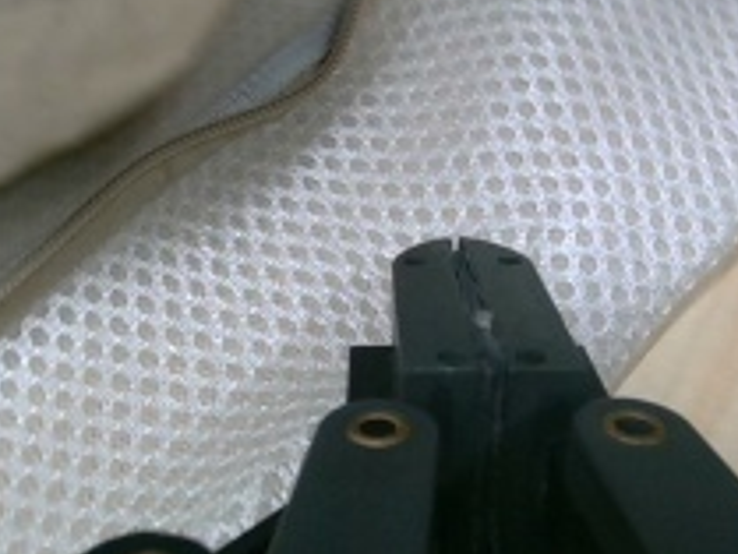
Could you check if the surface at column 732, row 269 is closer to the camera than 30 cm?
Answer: Yes.
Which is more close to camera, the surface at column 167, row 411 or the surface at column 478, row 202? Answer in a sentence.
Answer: That would be the surface at column 167, row 411.
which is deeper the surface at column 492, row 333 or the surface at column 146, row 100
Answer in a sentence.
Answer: The surface at column 146, row 100 is deeper.
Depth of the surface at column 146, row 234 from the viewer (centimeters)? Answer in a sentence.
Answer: I'd say 10.2 cm.
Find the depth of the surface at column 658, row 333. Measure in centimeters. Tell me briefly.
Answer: 11.3 cm from the camera.
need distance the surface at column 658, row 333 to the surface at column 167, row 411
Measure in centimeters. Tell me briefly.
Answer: Around 7.1 cm, point to point.
